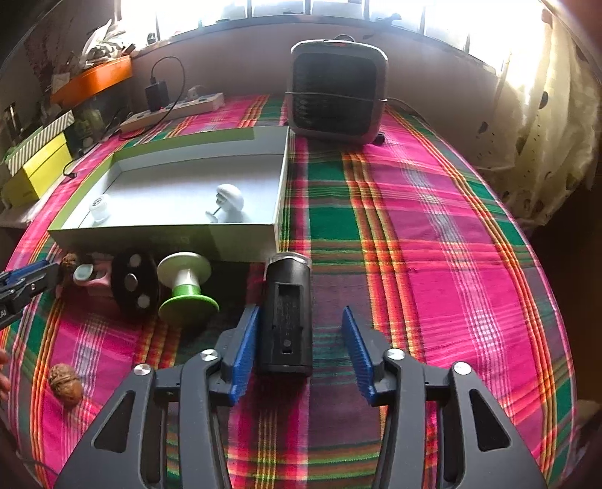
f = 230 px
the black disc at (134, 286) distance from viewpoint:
111 millimetres
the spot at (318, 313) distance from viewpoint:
130 millimetres
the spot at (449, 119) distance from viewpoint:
456 millimetres
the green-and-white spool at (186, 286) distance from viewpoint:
111 millimetres
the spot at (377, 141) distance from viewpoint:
271 millimetres
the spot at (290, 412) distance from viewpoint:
94 millimetres
